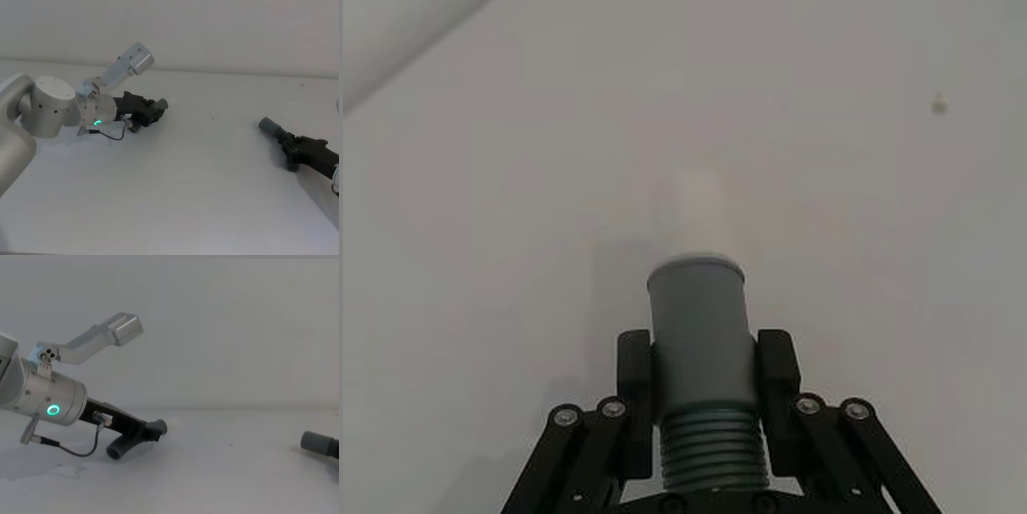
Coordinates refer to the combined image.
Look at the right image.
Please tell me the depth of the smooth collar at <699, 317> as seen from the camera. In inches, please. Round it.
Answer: The depth is 6 in.
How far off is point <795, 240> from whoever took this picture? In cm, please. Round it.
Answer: 20 cm from the camera.
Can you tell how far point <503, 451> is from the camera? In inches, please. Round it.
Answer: The camera is 6 in from point <503, 451>.
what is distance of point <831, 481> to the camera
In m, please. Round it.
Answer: Close to 0.12 m.
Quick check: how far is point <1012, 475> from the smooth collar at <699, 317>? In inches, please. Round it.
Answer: Looks like 4 in.
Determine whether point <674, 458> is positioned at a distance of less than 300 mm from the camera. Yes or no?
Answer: Yes
